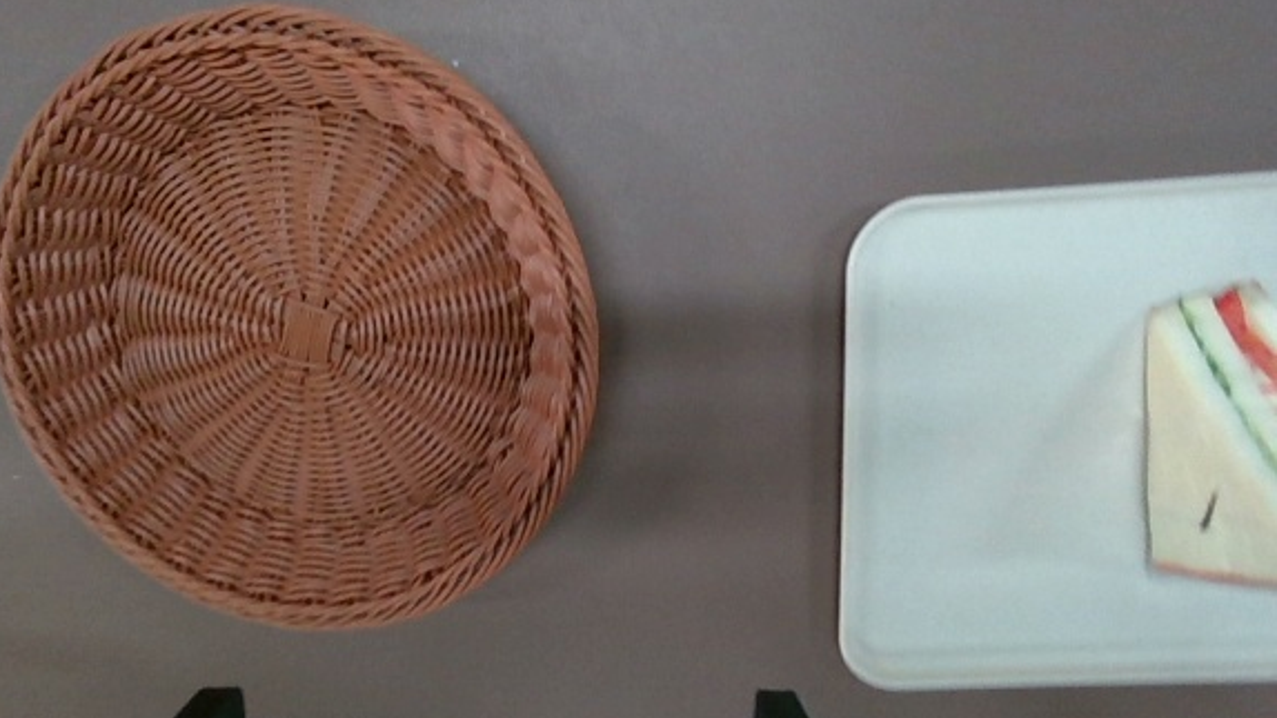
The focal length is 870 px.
> check: width of the basket near column 285, row 316 < 13 centimetres?
Options: Yes | No
No
> the depth at the basket near column 285, row 316?
Options: 199.2 centimetres | 73.1 centimetres | 120.6 centimetres | 44.2 centimetres
44.2 centimetres
